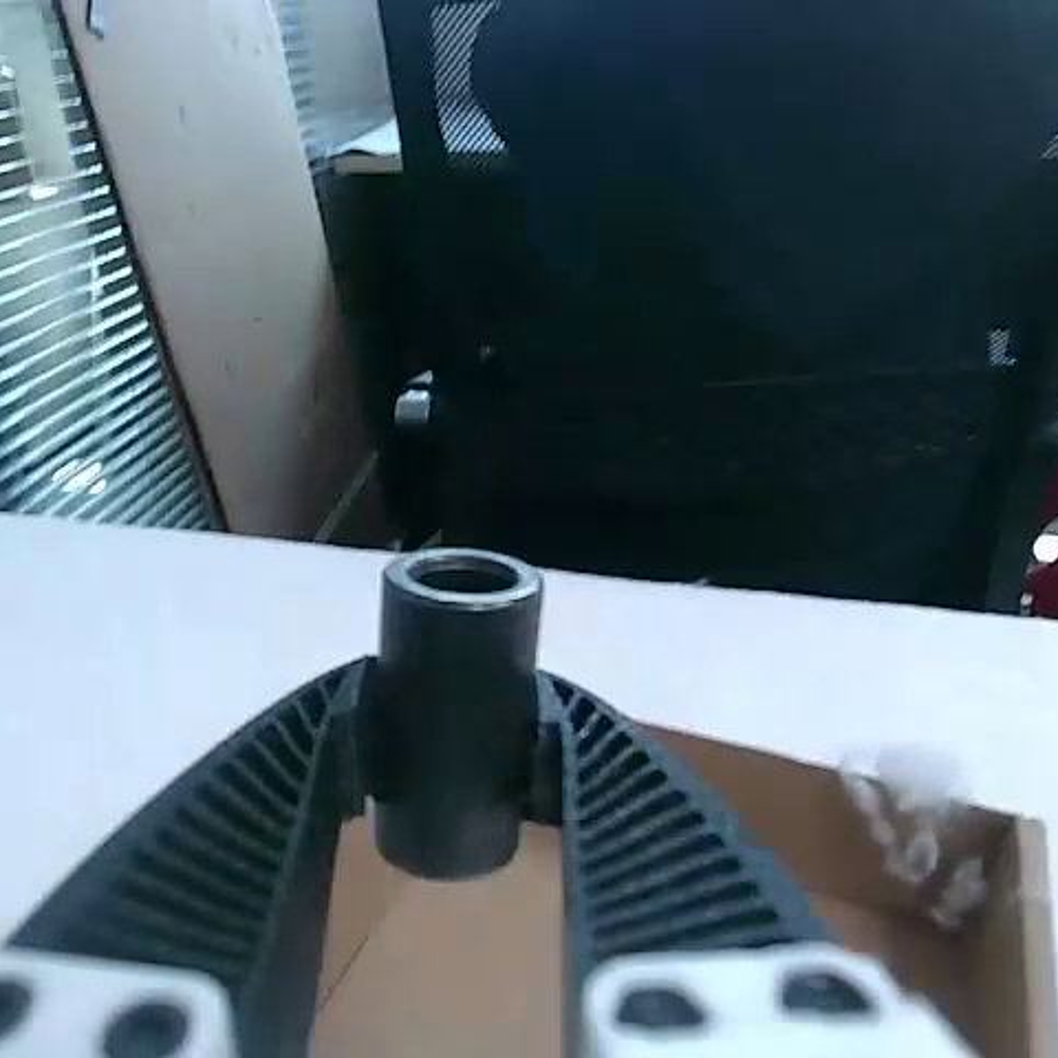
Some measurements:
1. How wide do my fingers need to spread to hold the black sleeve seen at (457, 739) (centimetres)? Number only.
2.0
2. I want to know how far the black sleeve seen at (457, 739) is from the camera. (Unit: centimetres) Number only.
11.9
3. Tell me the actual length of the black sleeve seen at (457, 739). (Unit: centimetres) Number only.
4.2
